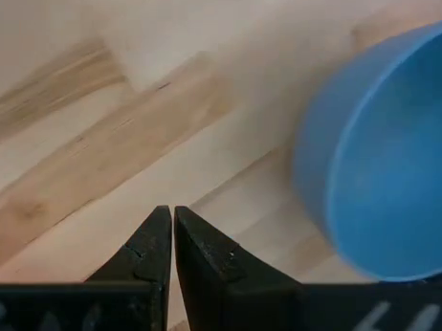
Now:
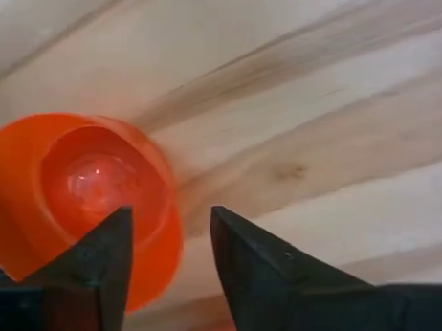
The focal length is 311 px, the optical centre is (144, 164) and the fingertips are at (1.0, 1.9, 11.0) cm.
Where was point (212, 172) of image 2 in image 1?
out of view
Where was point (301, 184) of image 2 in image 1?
[45, 217]
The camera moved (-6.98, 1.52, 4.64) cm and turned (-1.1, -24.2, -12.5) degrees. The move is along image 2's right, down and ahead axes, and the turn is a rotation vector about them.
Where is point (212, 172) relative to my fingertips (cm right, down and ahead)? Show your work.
Same point in image 1: out of view, so can't triangulate
Estimated depth ≈ 18.2 cm
Right of the camera = (x - centre x) × depth / focal length = (212 - 144) × 18.2 / 311 = 4.0 cm
Down from the camera = (y - centre y) × depth / focal length = (172 - 164) × 18.2 / 311 = 0.5 cm
Offset = (right, down, depth) - fingertips = (4.0, 0.5, 18.2) - (1.0, 1.9, 11.0) = (3.0, -1.4, 7.2) cm
Is that point where the fingertips would close? no
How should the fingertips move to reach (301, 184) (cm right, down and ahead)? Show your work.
Same point in image 1: (45, 217)
Lens distortion: small
With the camera's turn undone = (45, 217) rotated by (1.1, 24.2, 12.5) degrees = (171, 201)
Shift in x = 171 - 301 = -130 px
Pixels from centre = 171 - 144 = 27 px
Depth = (focal length × move right - pixels from centre × move ahead) / shift = (311 × (-6.98) - 27 × 4.64) / (-130) = (-2170.78 - 125.28) / (-130) = -2296.06 / (-130) = 17.7 cm
Right of the camera = (x - centre x) × depth / focal length = (301 - 144) × 17.7 / 311 = 8.9 cm
Down from the camera = (y - centre y) × depth / focal length = (184 - 164) × 17.7 / 311 = 1.1 cm
Offset = (right, down, depth) - fingertips = (8.9, 1.1, 17.7) - (1.0, 1.9, 11.0) = (7.9, -0.8, 6.7) cm
Is that point where the fingertips would close? no
